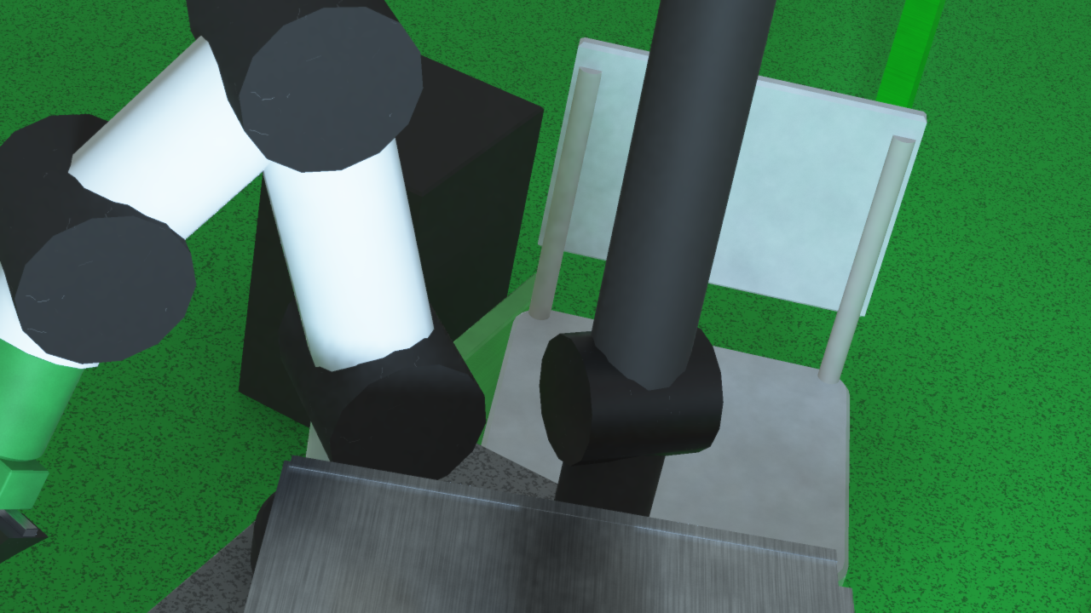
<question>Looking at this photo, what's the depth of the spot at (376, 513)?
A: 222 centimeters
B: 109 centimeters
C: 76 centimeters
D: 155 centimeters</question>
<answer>B: 109 centimeters</answer>
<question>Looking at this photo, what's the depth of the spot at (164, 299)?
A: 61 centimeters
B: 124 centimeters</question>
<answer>B: 124 centimeters</answer>
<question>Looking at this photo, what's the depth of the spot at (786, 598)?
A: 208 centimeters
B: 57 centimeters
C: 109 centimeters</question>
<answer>C: 109 centimeters</answer>
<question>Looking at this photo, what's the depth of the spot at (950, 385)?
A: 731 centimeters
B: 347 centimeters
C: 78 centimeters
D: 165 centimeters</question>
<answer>B: 347 centimeters</answer>
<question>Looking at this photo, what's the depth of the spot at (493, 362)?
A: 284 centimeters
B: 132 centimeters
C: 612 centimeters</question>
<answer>A: 284 centimeters</answer>
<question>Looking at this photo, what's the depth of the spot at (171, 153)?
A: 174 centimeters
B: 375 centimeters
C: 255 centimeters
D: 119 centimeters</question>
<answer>D: 119 centimeters</answer>
